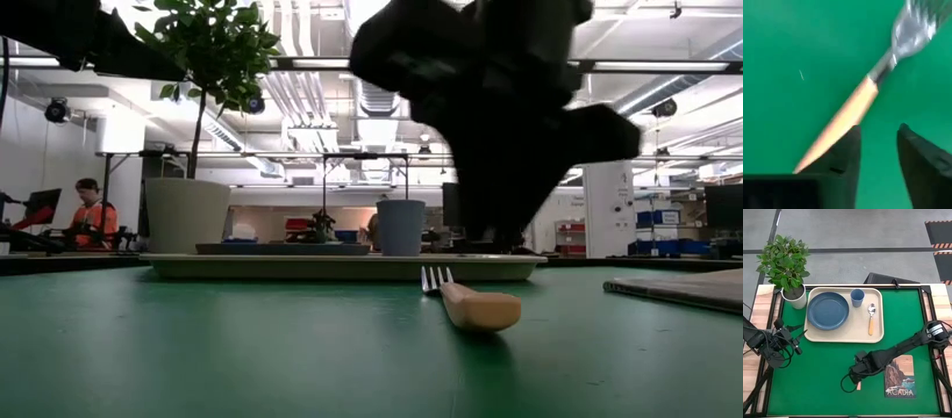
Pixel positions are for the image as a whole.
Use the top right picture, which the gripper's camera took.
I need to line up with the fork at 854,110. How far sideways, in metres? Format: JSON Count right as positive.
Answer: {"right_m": -0.019}
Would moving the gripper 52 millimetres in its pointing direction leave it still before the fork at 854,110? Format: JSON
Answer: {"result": false}
